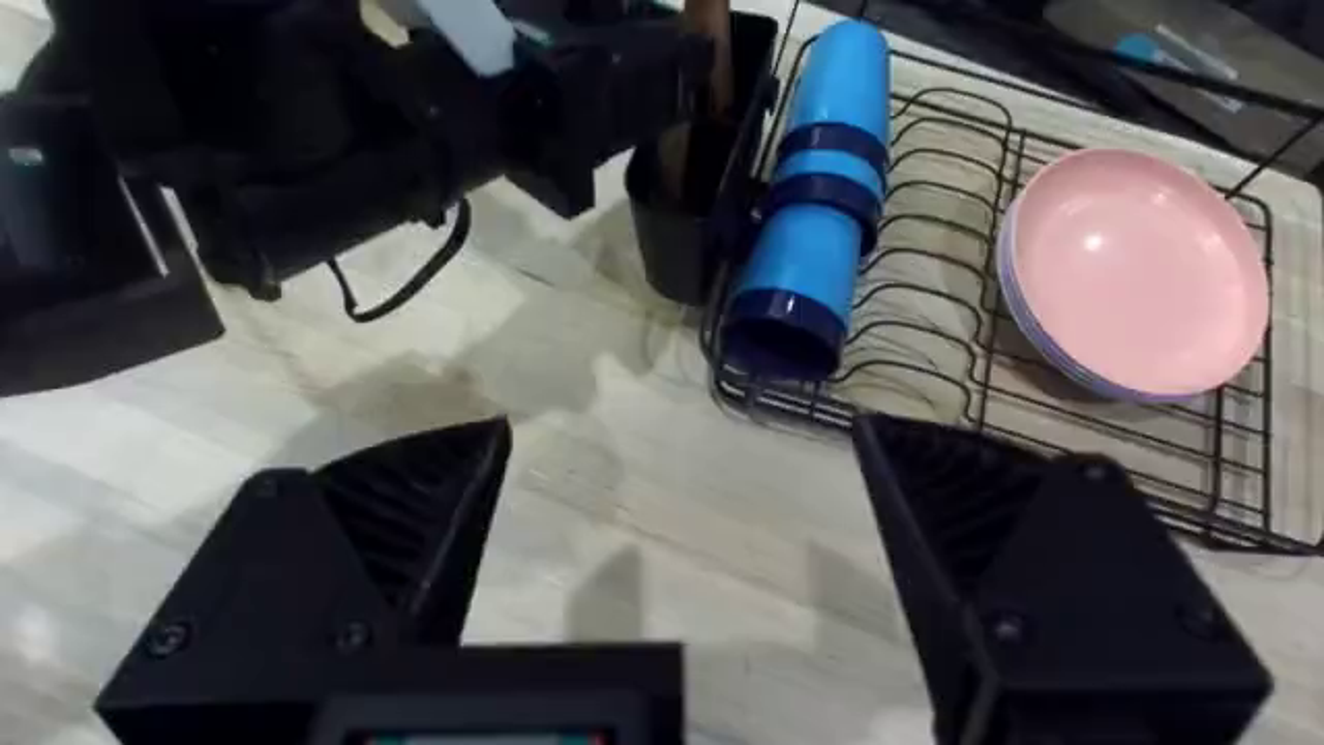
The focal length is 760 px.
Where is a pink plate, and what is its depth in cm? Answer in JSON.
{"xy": [1138, 272], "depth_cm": 51.8}
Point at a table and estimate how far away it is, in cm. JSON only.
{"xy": [561, 477], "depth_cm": 48.0}
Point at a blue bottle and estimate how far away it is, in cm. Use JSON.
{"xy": [811, 189], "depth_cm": 45.9}
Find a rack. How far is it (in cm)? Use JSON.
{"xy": [973, 361], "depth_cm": 52.2}
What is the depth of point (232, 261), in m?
0.249
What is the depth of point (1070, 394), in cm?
52.0
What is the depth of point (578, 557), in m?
0.465
